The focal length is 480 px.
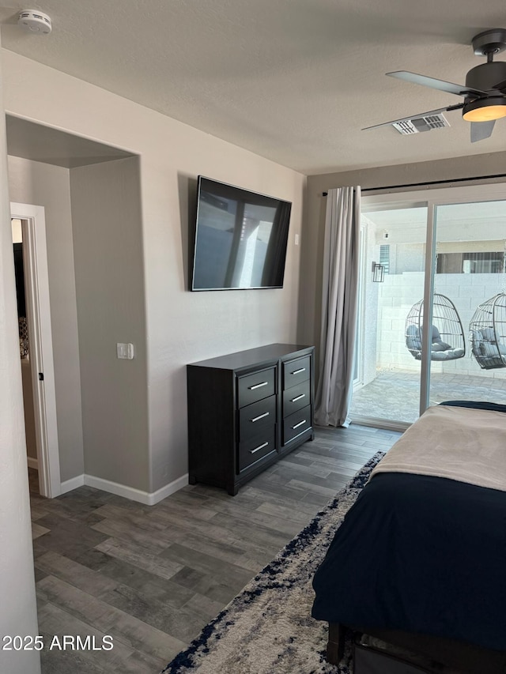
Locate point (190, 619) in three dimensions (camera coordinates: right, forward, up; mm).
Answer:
(-293, 2211, -1314)

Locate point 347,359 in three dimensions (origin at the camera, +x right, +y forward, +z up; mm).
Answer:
(980, 4930, -238)

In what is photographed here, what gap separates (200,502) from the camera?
3.38 m

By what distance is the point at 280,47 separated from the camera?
2309 mm

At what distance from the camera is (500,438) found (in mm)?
2338

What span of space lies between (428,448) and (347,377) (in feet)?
8.94

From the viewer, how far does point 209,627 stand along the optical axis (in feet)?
7.02

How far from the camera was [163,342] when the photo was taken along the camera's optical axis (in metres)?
3.38

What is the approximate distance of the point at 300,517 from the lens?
3131 millimetres

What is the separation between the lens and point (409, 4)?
1.95 metres

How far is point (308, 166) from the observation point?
4719mm

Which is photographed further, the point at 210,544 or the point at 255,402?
the point at 255,402

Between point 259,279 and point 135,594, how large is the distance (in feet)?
9.00

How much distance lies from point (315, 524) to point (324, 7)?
2.77 m

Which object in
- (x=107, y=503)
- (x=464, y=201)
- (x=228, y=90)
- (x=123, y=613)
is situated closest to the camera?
(x=123, y=613)

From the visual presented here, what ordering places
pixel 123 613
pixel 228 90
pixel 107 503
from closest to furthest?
pixel 123 613 < pixel 228 90 < pixel 107 503

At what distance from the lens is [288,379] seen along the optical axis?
4.14 metres

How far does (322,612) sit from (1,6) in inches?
108

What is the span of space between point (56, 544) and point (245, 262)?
2505mm

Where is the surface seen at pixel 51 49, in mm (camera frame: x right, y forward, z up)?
(-993, 2344, 1420)

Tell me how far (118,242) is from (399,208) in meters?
2.95

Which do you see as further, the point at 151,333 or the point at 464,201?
the point at 464,201

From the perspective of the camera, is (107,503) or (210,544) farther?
(107,503)
